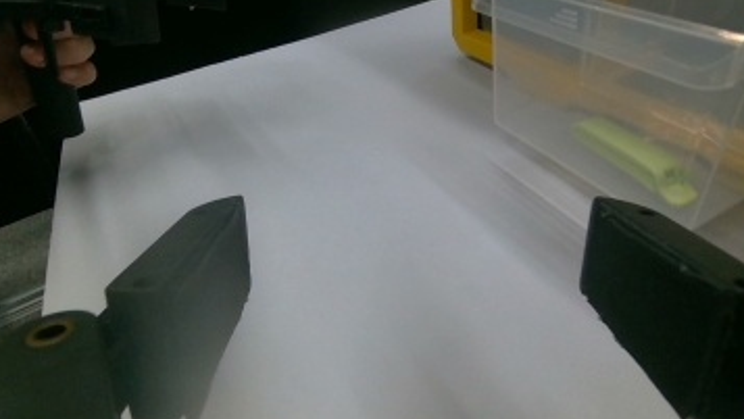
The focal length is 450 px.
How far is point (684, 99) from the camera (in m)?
0.15
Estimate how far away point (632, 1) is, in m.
0.24
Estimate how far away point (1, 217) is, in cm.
135.8
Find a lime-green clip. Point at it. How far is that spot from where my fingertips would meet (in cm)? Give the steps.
Where the fingertips would meet: at (410, 219), depth ≈ 11.2 cm
Lime-green clip: at (636, 157), depth ≈ 17.2 cm
Ahead = object depth - fingertip depth = 17.2 - 11.2 = 6.0 cm
Right of the fingertips ≈ 9.1 cm
Down from the fingertips ≈ -2.0 cm
Straight-line distance = sqrt(ahead^2 + right^2 + down^2) = sqrt(6.0^2 + 9.1^2 + (-2.0)^2) = 11.1 cm
